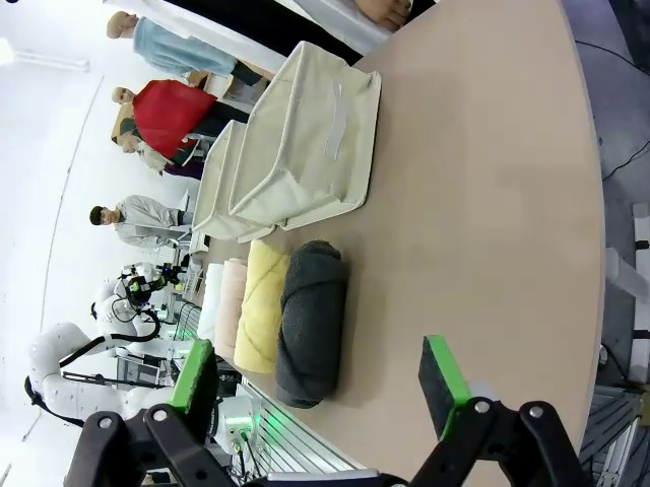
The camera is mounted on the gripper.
Find the depth of the spot at pixel (x=307, y=59). (in centimetres)
Answer:
46.0
How far do you reckon the spot at pixel (x=512, y=417) is from the spot at pixel (x=581, y=105) in centimetres?
Answer:
27.4
How much farther away does the spot at pixel (x=523, y=220) sit than the spot at pixel (x=514, y=444) in centimetres?
Answer:
19.3
